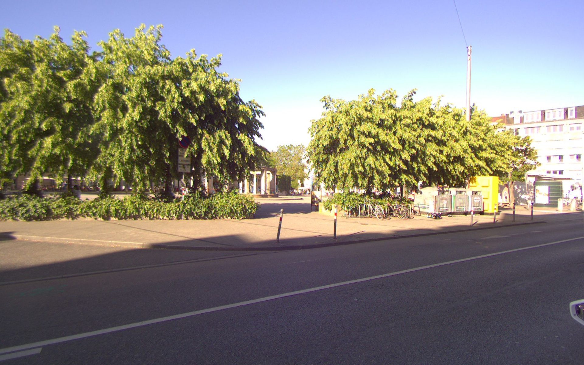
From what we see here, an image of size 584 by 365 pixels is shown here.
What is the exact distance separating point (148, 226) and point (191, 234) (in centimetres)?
237

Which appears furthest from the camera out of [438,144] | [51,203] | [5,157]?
[438,144]

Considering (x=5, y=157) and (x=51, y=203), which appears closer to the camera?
(x=5, y=157)

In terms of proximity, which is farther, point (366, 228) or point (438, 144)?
point (438, 144)

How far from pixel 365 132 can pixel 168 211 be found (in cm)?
1057

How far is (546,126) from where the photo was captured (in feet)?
228

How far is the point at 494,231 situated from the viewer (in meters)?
11.5

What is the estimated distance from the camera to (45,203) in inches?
473

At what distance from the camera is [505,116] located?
239 feet

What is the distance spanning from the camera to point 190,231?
9824 millimetres

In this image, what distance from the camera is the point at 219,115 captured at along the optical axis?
13.6 meters

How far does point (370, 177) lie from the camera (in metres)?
16.3

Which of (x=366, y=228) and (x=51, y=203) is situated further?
(x=51, y=203)

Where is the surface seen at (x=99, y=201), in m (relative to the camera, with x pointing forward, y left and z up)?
(12.57, 8.16, -0.68)

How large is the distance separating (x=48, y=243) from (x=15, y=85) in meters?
6.10

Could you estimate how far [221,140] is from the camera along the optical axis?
1355 centimetres

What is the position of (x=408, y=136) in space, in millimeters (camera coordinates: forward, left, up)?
(16904, -6481, 2639)

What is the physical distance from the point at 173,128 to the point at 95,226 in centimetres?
461

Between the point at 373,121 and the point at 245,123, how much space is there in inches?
284

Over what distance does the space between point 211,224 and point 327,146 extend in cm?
809

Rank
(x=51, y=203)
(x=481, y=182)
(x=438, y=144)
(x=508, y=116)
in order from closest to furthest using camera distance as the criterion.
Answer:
(x=51, y=203), (x=438, y=144), (x=481, y=182), (x=508, y=116)

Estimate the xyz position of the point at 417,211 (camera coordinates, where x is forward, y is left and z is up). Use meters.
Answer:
(17.92, -7.35, -1.54)

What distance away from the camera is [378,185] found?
52.4ft
